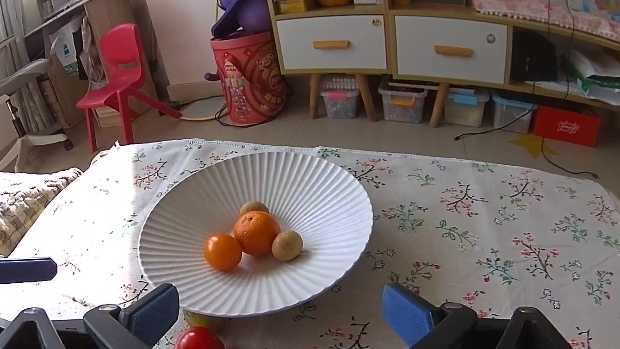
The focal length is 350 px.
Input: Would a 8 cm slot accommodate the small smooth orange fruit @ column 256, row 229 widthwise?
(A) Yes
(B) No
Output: (A) Yes
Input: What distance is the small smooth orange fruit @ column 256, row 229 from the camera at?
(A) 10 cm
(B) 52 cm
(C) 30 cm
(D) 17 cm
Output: (C) 30 cm
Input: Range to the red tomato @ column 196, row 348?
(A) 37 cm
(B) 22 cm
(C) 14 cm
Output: (B) 22 cm
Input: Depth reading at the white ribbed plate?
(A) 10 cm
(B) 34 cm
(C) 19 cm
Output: (B) 34 cm
